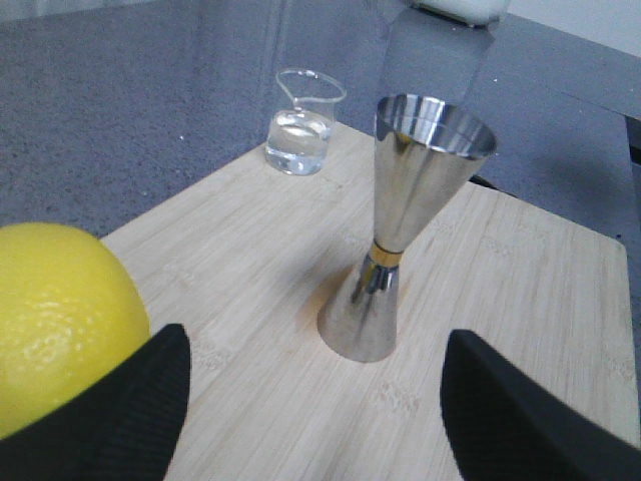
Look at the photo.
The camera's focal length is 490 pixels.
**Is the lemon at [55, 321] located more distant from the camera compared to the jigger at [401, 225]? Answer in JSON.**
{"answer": false}

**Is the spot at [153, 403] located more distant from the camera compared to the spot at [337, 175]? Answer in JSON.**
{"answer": false}

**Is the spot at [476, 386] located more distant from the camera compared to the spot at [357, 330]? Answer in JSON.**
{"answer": false}

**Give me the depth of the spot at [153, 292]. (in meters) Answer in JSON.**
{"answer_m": 0.240}

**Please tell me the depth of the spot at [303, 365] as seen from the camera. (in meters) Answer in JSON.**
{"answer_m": 0.226}

